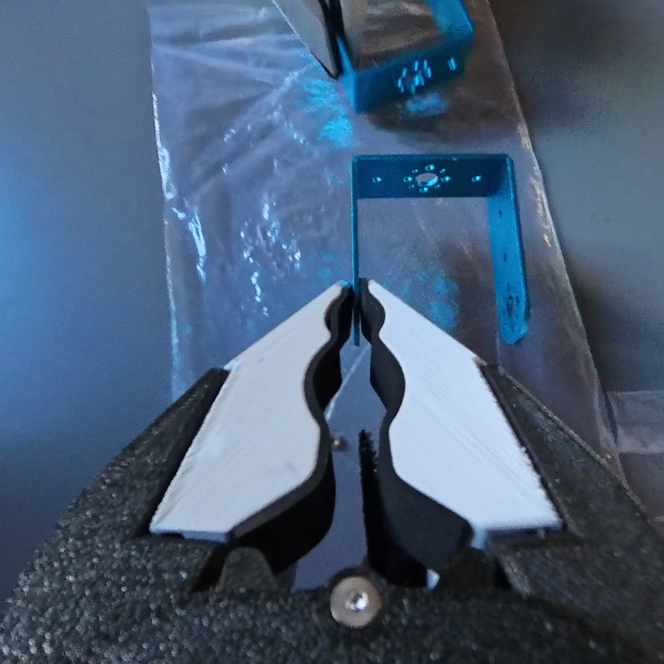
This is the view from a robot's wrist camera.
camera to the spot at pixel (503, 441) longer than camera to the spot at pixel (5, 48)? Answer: No.
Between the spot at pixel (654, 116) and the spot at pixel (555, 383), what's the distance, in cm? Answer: 15.5
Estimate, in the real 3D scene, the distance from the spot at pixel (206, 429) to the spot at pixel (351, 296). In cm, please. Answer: 6.4
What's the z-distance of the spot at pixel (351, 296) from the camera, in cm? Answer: 13.1
